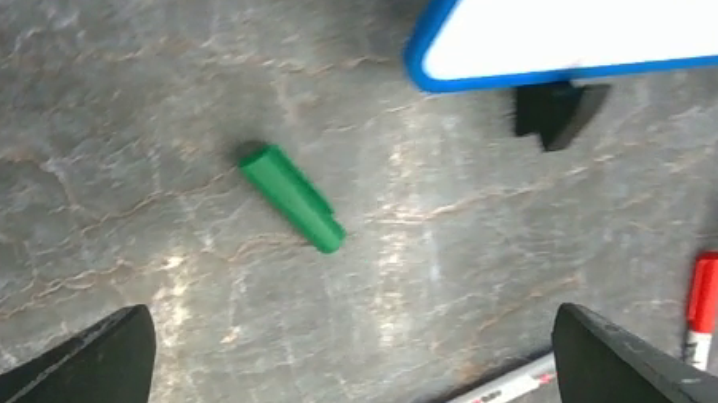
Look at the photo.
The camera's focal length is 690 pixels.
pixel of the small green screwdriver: No small green screwdriver visible.
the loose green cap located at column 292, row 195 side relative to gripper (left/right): Left.
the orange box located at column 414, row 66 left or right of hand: No orange box in view.
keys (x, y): No keys in this image.
